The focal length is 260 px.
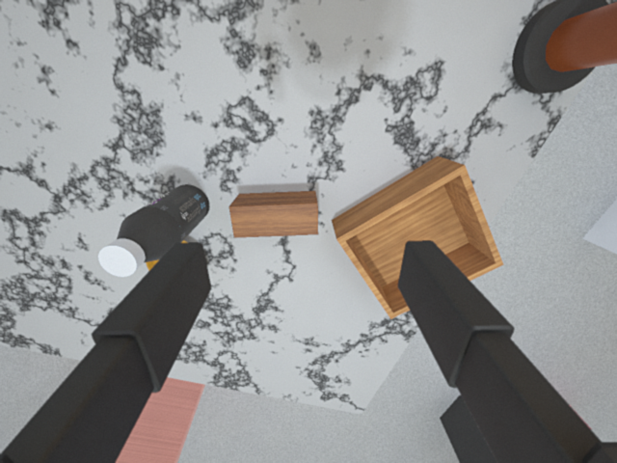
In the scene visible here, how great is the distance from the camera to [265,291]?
422 mm

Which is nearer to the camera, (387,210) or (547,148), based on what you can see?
(387,210)

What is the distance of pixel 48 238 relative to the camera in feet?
1.228

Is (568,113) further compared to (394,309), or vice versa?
(568,113)

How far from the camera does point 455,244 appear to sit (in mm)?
390

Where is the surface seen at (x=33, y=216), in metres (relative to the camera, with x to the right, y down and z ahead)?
(-0.383, -0.021, 0.360)

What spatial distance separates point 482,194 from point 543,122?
10.6 centimetres

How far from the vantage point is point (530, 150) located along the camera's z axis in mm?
338

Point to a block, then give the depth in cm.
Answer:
(275, 214), 30.8 cm

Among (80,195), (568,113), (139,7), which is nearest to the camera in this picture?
(139,7)

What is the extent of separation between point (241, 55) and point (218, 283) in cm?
31.2

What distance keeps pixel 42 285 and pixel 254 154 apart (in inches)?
15.83

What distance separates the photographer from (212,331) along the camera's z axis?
45.4cm

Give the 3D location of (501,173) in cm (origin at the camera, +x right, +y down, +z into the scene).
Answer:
(26.1, -7.9, 34.9)

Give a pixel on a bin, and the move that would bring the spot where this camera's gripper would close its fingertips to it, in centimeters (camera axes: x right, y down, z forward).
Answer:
(418, 220), offset (16.0, -2.8, 28.3)

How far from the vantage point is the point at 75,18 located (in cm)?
27.1

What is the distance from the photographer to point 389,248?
39.0 centimetres

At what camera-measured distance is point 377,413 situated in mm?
2084

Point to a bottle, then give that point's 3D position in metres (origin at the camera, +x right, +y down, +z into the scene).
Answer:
[154, 230], at (-0.144, -0.001, 0.243)

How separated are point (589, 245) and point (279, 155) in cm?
201.3
